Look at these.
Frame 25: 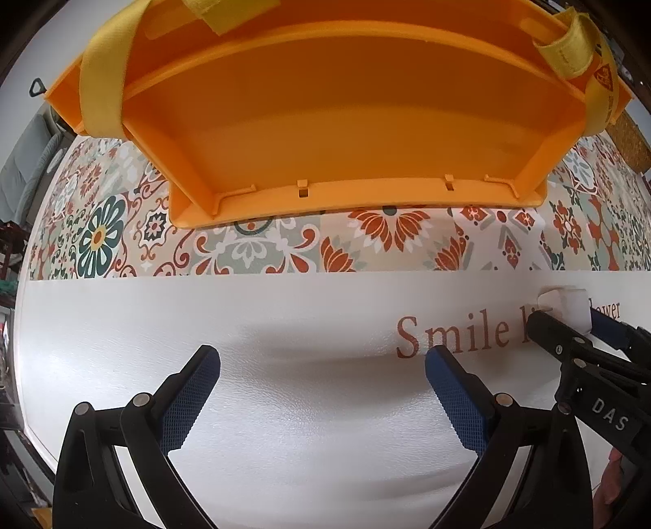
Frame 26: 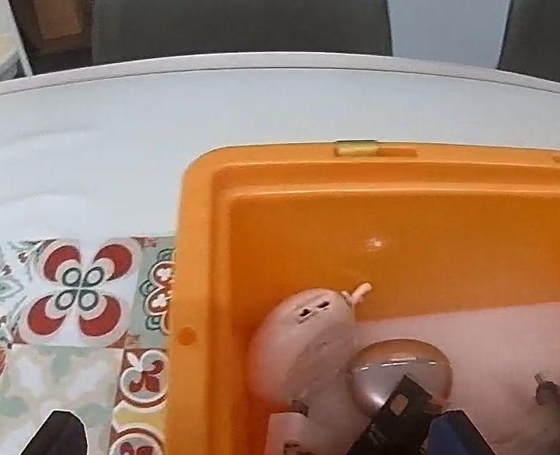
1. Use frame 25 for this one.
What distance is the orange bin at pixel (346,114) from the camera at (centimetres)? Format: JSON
{"result_cm": 9.5}
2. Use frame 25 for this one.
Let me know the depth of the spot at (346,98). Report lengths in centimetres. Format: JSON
{"result_cm": 8.5}
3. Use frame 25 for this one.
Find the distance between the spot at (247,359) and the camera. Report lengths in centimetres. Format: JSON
{"result_cm": 13.7}
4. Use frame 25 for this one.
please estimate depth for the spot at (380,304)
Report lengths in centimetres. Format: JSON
{"result_cm": 14.0}
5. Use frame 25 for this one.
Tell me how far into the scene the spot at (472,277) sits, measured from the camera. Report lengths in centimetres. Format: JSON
{"result_cm": 13.9}
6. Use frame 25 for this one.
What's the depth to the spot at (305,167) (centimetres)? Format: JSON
{"result_cm": 13.1}
